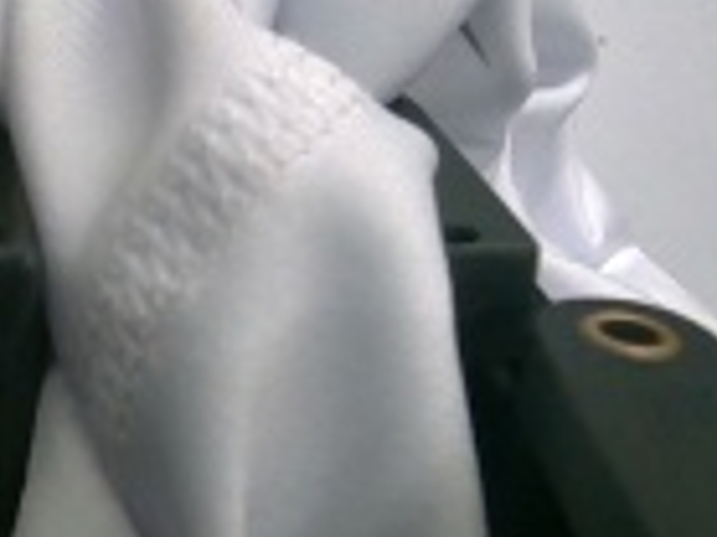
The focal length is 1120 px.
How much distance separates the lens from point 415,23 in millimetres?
101

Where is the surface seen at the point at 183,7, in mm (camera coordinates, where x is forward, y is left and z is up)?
(85, 13, 20)

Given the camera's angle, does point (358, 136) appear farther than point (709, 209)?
No

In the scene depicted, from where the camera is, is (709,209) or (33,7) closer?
(33,7)

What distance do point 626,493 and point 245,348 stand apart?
2.4 centimetres

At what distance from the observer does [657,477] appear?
0.072 m

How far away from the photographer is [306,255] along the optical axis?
7.6 cm

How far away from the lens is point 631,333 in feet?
0.288

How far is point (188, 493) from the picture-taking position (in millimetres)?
74

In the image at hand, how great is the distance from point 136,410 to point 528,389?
28 millimetres

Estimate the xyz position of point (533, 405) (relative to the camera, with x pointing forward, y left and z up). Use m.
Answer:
(0.083, -0.012, -0.010)

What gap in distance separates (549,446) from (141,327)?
2.8cm

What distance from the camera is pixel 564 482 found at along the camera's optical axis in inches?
3.05

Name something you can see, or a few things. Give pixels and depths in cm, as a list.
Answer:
- cloth (234, 327): 7.5 cm

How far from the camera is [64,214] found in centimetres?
8.2

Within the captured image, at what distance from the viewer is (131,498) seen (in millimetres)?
77

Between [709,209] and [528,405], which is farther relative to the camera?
[709,209]

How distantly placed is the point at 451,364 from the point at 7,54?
43mm
